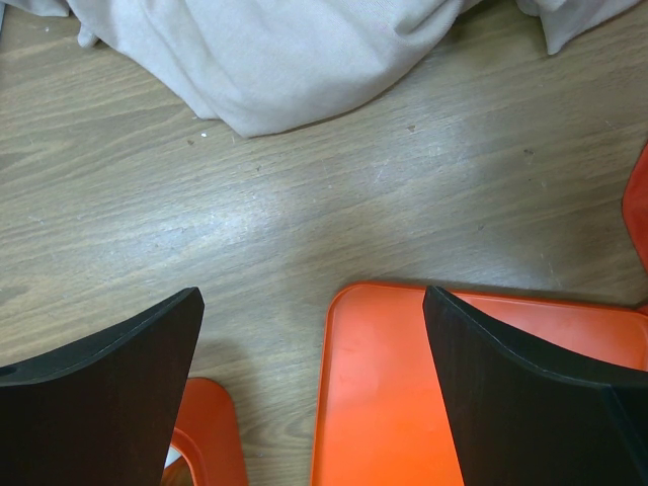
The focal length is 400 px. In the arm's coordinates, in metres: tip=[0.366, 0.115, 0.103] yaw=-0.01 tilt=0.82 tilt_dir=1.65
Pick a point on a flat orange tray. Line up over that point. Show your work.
Flat orange tray: pixel (405, 385)
Where the gripper would land: (330, 270)
Gap right in the picture ≈ 0.045 m
Gap up in the picture ≈ -0.071 m
Picture right, in the arm's axes = (cos(yaw), sin(yaw)) = (cos(-0.01), sin(-0.01)) = (1.000, -0.010)
Picture up, in the arm's axes = (-sin(yaw), cos(yaw)) = (0.010, 1.000)
Move = gap right × picture right + gap up × picture up = 0.045 × (1.000, -0.010) + (-0.071) × (0.010, 1.000) = (0.044, -0.071) m
Target = tip + move = (0.366, 0.115) + (0.044, -0.071) = (0.410, 0.044) m
Length of the move = √(0.044² + (-0.071)²) = 0.084 m
Lined up already (within 0.02 m)? 0.084 ≥ 0.02, so no
